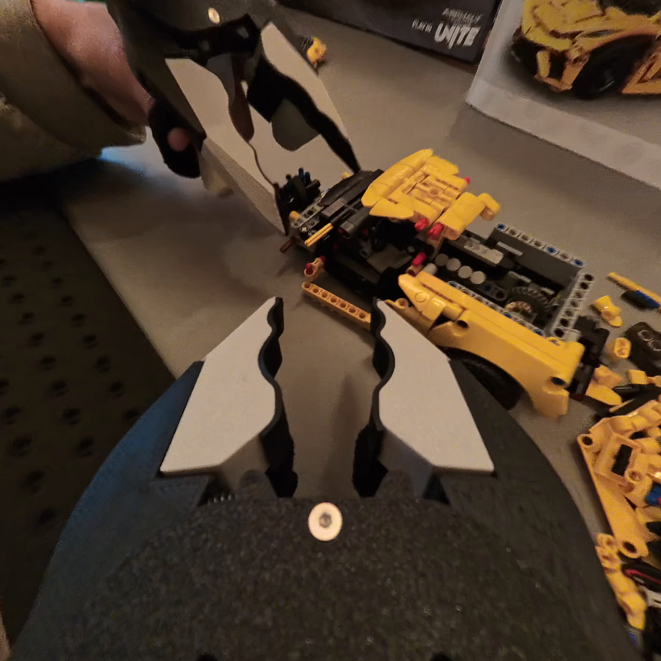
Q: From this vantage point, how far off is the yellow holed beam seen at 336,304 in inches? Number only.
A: 7.8
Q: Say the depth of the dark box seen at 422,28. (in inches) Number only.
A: 14.8
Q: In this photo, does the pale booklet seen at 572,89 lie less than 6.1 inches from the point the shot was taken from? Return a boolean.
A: false
